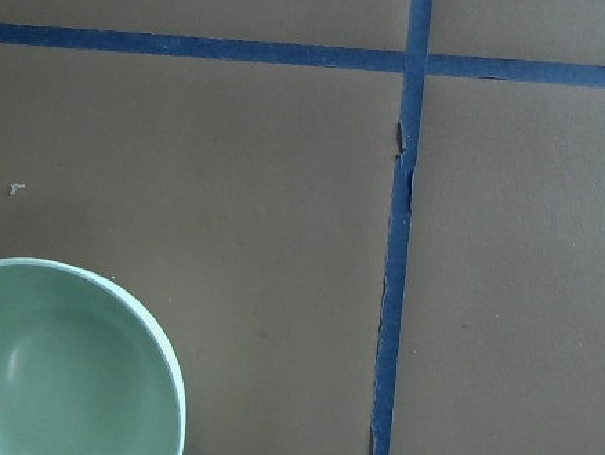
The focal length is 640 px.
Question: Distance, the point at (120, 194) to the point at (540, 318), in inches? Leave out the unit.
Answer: 8.5

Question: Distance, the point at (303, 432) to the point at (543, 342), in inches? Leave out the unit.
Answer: 4.9

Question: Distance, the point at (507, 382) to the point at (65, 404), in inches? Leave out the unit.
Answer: 8.5

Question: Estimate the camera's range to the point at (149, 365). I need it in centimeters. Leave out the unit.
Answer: 30.9

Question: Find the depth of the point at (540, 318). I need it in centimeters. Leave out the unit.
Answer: 31.1

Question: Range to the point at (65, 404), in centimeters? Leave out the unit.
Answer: 31.7

